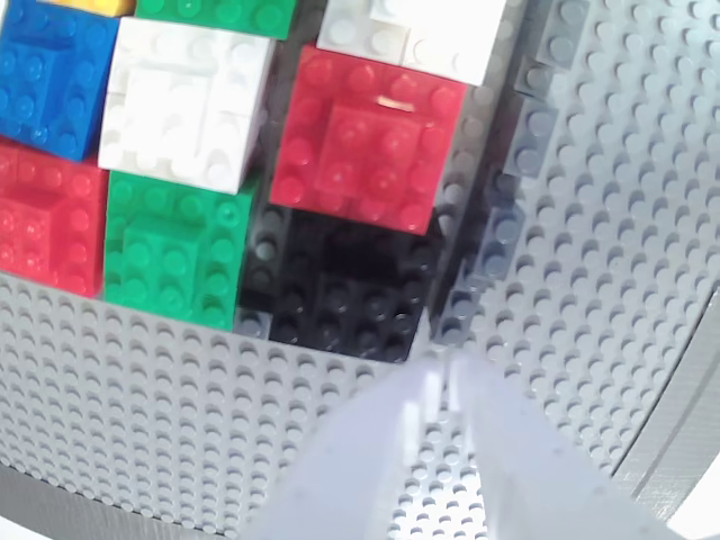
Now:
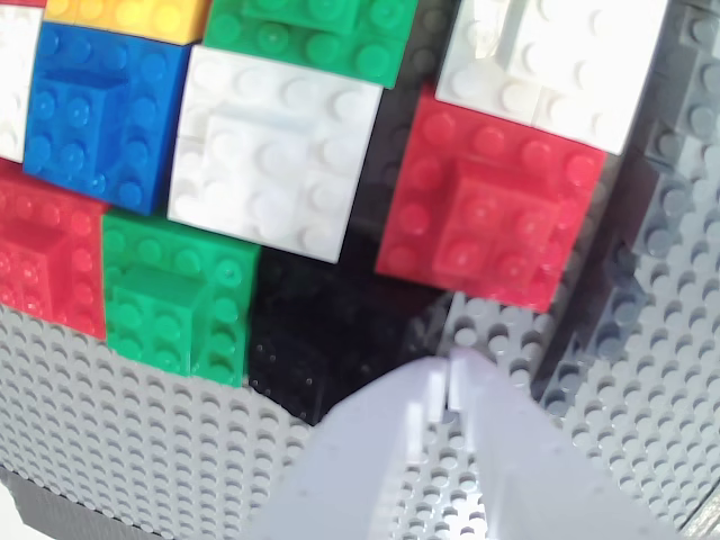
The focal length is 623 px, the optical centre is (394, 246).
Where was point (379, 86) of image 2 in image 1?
[271, 38]
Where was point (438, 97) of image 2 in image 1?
[318, 45]
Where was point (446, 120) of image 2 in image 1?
[324, 65]
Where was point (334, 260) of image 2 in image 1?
[236, 191]
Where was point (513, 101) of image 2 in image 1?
[382, 45]
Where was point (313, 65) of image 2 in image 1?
[215, 25]
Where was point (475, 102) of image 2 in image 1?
[348, 47]
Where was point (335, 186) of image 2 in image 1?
[234, 125]
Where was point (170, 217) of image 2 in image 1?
[101, 163]
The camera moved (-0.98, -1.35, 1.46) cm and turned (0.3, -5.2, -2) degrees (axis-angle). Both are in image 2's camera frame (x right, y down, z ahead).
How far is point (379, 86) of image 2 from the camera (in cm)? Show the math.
Match in image 1: (271, 38)
Lens distortion: too large to triangulate
Depth by eye ≈ 9.3 cm
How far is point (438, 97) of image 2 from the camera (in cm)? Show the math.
Match in image 1: (318, 45)
Lens distortion: too large to triangulate
Depth by eye ≈ 9.3 cm
